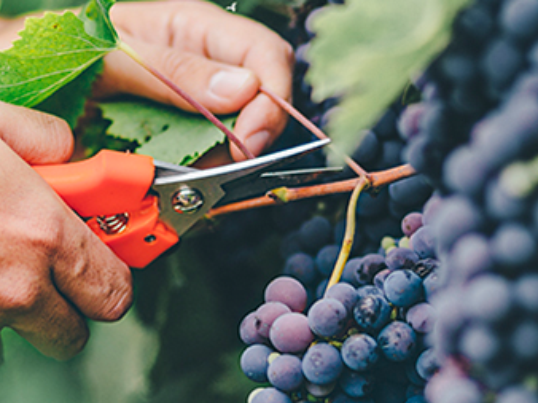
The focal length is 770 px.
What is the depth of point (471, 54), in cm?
15.1
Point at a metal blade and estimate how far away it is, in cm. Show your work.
Pixel: (215, 185)
Opposite edges: (159, 207), (327, 140)
Span in the image = sqrt((327 - 159)**2 + (207 - 140)**2) = 181 px
Real span ~ 6.2 cm
Depth = focal length * real span / span in the image = 770 * 6.2 / 181 = 26.4 cm
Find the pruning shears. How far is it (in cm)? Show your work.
Pixel: (161, 195)
Opposite edges: (69, 204), (311, 176)
Span in the image = sqrt((311 - 69)**2 + (204 - 176)**2) = 244 px
Real span ~ 8.4 cm
Depth = focal length * real span / span in the image = 770 * 8.4 / 244 = 26.5 cm
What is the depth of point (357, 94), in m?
0.156
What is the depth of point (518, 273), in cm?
14.3
